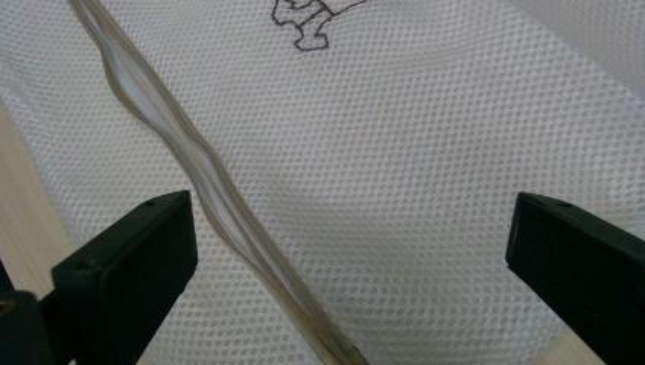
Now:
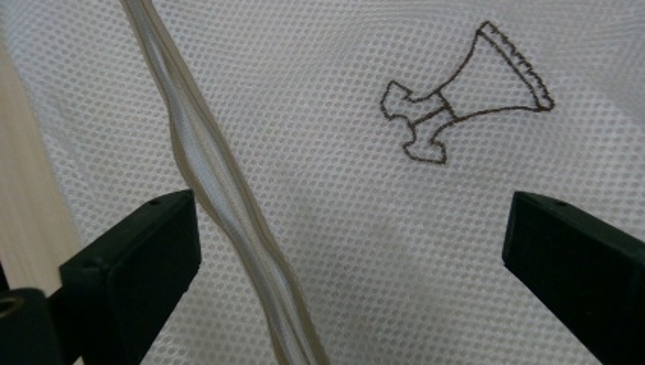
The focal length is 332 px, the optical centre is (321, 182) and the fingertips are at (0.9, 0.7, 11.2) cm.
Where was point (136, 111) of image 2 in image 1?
[75, 60]
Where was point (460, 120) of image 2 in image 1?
[336, 15]
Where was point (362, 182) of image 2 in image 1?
[264, 74]
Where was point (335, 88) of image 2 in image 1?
[233, 10]
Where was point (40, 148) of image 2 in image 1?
out of view
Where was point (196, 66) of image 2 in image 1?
[120, 15]
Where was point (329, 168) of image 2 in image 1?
[236, 70]
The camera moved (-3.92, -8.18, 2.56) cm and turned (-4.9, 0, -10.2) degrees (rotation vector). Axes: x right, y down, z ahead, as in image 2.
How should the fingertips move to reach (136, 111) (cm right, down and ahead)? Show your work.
In image 1: (75, 60)
Lens distortion: small
Corrected for the turn = (75, 60) rotated by (4.9, 0, 10.2) degrees = (94, -17)
Parallax in y = -17 - 111 = -128 px
Pixels from centre = -17 - 182 = -199 px
Depth = (focal length * move down - pixels from centre * move ahead) / parallax = (332 * (-8.18) - (-199) * 2.56) / (-128) = (-2715.76 - (-509.44)) / (-128) = -2206.32 / (-128) = 17.2 cm
Right of the camera ≈ -9.7 cm
Down from the camera ≈ -3.7 cm
From the fingertips = (right, down, depth) - fingertips = (-9.7, -3.7, 17.2) - (0.9, 0.7, 11.2) = (-10.6, -4.4, 6.0) cm
Would closing now pinch that exact spot? no
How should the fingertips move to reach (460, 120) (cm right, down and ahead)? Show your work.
In image 1: (336, 15)
Lens distortion: small
Corrected for the turn = (336, 15) rotated by (4.9, 0, 10.2) degrees = (370, -16)
Parallax in y = -16 - 120 = -136 px
Pixels from centre = -16 - 182 = -198 px
Depth = (focal length * move down - pixels from centre * move ahead) / parallax = (332 * (-8.18) - (-198) * 2.56) / (-136) = (-2715.76 - (-506.88)) / (-136) = -2208.88 / (-136) = 16.2 cm
Right of the camera = (x - centre x) * depth / focal length = (460 - 321) * 16.2 / 332 = 6.8 cm
Down from the camera = (y - centre y) * depth / focal length = (120 - 182) * 16.2 / 332 = -3.0 cm
From the fingertips = (right, down, depth) - fingertips = (6.8, -3.0, 16.2) - (0.9, 0.7, 11.2) = (5.9, -3.7, 5.0) cm
Would closing now pinch that exact spot? no
